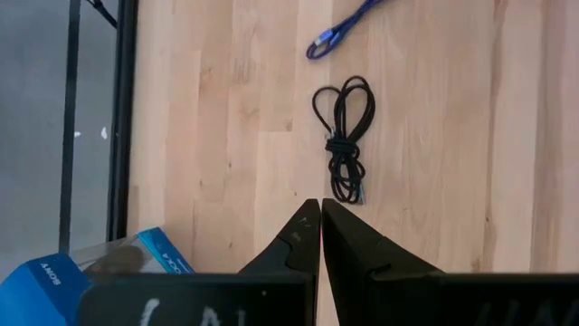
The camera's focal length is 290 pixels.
From the viewpoint of this photo, the spot at pixel (269, 100) is 39.5 cm away.
Taking the spot at pixel (499, 90) as the reference, the spot at pixel (101, 143) is farther away by 116.7 cm.
In this image, the depth of the spot at pixel (200, 92) is roughly 41.9 cm.
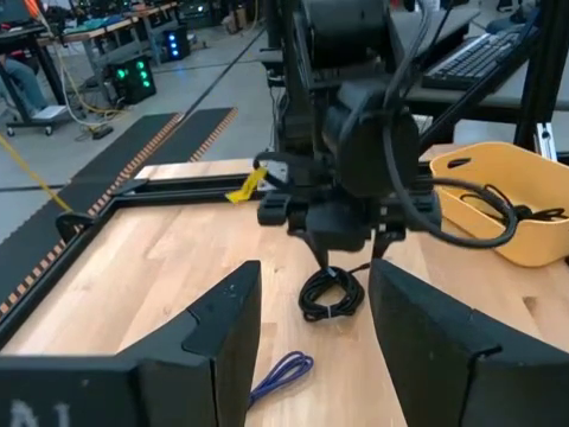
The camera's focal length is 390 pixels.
From the viewpoint of this photo, the spot at pixel (496, 44) is 101.3 cm away.
Taking the spot at pixel (72, 172) as the reference, the spot at pixel (51, 80) is farther away by 114.2 cm.
In this image, the depth of the spot at pixel (255, 298) is roughly 8.9 cm.
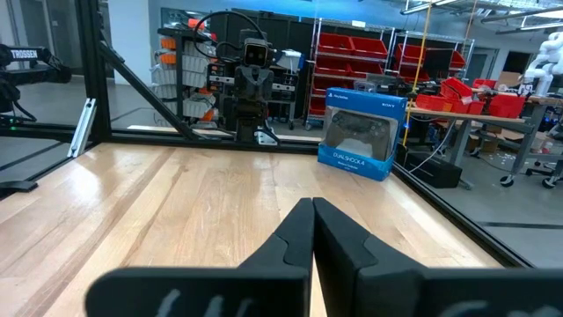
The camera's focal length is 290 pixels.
From the viewpoint of this photo, the spot at pixel (449, 102) is 241.1 cm away.
Taking the spot at pixel (77, 143) as the reference, the spot at pixel (508, 167) is farther away by 274.2 cm.
In this image, the depth of the spot at pixel (427, 157) is roughly 287.3 cm.
